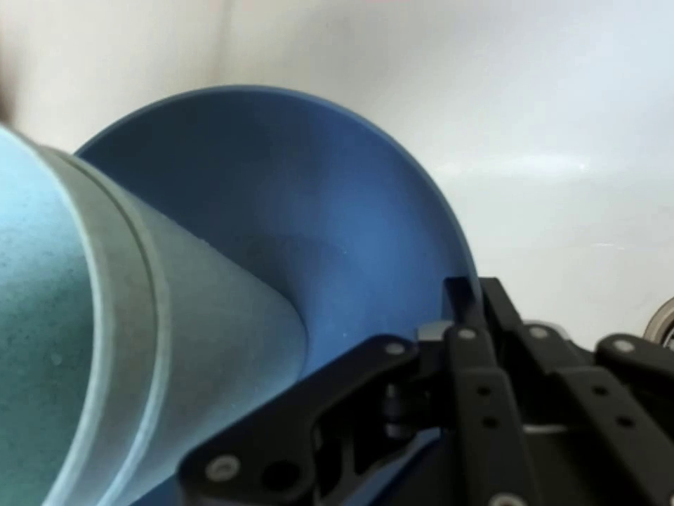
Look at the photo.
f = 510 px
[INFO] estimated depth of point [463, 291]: 0.154 m
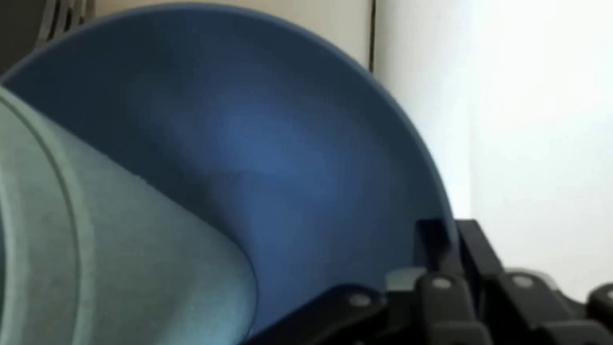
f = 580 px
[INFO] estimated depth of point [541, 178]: 0.440 m
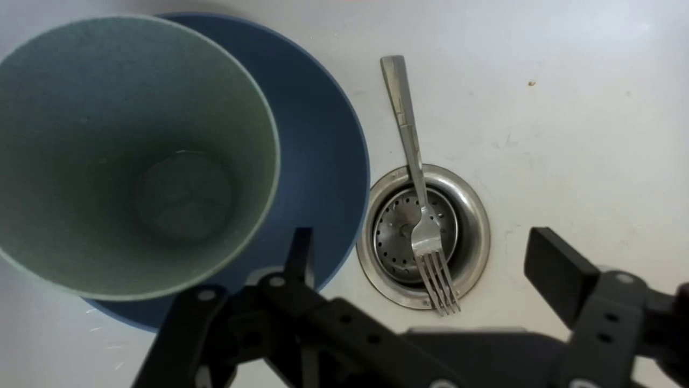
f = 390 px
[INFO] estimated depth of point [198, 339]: 0.090 m
